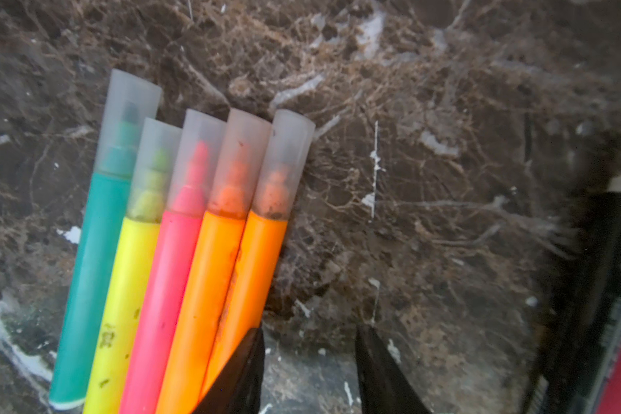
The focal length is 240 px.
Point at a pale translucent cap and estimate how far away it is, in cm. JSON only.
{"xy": [132, 100], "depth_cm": 9.4}
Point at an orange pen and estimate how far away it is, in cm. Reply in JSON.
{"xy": [249, 131], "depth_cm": 8.8}
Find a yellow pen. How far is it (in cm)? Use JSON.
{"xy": [159, 140], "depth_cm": 9.2}
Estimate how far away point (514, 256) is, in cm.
9.5
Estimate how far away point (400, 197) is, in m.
0.096
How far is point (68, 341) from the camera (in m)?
0.097
